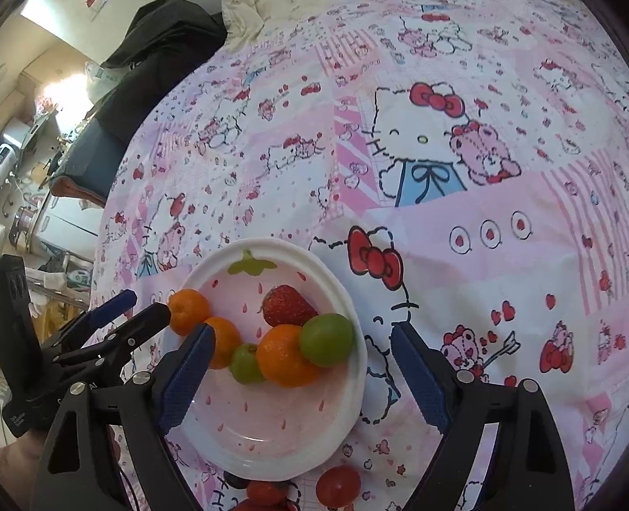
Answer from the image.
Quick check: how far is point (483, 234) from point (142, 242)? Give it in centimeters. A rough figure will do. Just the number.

39

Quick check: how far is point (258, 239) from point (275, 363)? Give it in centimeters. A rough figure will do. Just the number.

10

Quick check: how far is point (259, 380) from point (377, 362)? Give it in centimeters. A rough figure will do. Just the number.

9

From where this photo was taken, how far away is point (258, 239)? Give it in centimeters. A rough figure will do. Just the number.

20

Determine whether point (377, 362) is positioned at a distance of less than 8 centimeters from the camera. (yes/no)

No

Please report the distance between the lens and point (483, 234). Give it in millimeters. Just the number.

131

